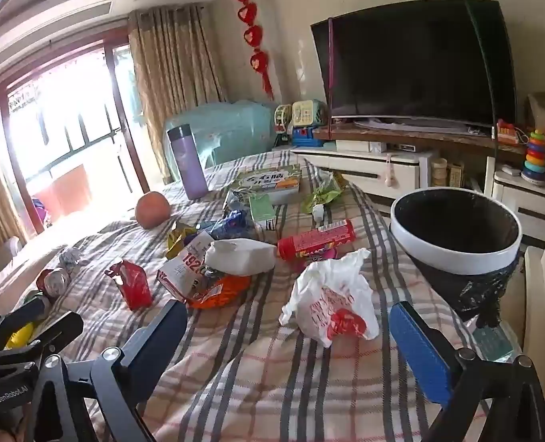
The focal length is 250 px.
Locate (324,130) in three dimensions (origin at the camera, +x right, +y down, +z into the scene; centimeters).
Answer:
(31.5, -56.4, 143.0)

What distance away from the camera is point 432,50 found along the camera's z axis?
81.8cm

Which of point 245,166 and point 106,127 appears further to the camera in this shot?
point 106,127

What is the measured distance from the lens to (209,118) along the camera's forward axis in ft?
6.358

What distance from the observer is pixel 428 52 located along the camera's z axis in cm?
83.8

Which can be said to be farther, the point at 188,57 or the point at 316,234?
the point at 188,57

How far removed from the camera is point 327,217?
0.372 meters

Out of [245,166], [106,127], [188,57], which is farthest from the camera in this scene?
[106,127]

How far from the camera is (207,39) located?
2.134 metres

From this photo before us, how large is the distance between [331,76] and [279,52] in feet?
2.641

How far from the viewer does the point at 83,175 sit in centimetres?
271.5

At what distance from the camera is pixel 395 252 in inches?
10.31

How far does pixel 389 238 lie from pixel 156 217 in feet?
1.529

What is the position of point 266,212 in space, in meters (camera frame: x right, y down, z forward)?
(-0.008, -0.013, 0.351)

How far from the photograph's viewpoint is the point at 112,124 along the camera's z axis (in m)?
2.932

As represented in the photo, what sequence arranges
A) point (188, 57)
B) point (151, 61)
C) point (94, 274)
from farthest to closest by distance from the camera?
point (188, 57) → point (151, 61) → point (94, 274)

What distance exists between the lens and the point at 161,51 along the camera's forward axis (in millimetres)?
1878

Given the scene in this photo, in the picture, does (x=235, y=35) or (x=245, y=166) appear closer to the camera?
(x=245, y=166)

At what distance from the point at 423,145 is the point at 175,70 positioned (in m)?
2.366

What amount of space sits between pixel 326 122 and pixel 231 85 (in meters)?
1.401

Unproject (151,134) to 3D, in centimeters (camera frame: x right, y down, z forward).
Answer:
(-119.4, -85.3, 209.6)

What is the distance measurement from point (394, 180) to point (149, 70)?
2.384m

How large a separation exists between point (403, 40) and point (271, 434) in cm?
152.8
